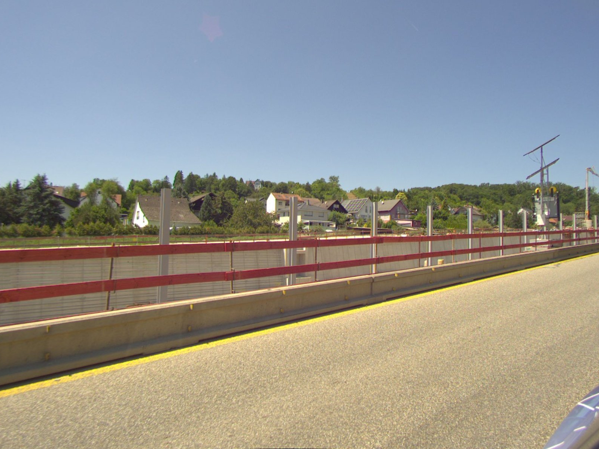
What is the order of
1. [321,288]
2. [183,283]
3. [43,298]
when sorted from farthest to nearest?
[321,288] → [183,283] → [43,298]

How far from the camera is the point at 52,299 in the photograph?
2645 cm

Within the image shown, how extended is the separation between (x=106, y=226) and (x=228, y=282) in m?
24.3

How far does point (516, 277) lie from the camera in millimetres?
10497

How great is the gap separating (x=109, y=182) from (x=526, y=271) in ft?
233

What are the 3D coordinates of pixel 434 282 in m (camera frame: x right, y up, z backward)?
(3.10, -1.29, -8.64)

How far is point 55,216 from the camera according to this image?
2395 inches

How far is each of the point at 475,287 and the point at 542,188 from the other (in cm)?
1757

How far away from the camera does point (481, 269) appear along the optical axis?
10492mm

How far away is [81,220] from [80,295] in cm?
3678

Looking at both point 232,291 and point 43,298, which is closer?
point 43,298

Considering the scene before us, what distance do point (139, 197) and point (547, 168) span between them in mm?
65555

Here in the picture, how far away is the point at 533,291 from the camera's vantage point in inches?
324

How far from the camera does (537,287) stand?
876 centimetres

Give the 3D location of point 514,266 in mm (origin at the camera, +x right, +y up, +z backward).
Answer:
(6800, -1271, -11967)

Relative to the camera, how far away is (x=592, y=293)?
812 centimetres

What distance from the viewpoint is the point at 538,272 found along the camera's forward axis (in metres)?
11.4

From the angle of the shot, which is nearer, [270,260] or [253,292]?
[253,292]

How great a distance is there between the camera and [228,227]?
63.5 metres

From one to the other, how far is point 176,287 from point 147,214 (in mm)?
36865

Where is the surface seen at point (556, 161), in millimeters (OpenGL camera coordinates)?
(14352, 3395, -21070)

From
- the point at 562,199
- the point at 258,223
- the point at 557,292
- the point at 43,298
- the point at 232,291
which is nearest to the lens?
the point at 557,292

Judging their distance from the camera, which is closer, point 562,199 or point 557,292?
point 557,292
